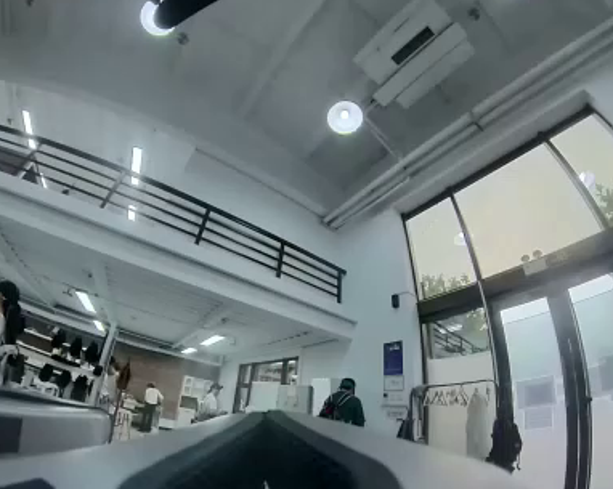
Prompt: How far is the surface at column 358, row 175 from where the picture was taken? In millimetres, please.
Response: The surface at column 358, row 175 sits about 5487 mm away.

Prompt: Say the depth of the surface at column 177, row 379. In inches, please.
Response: 219.8 in from the camera.

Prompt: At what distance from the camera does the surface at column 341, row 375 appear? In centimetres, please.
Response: The camera is 360.1 cm from the surface at column 341, row 375.

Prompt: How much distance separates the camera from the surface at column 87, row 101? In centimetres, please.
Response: Somewhere near 306.5 cm.

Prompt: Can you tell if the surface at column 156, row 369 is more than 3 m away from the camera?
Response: Yes

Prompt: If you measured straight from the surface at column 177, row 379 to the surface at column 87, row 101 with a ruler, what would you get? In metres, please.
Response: Around 7.028 m.

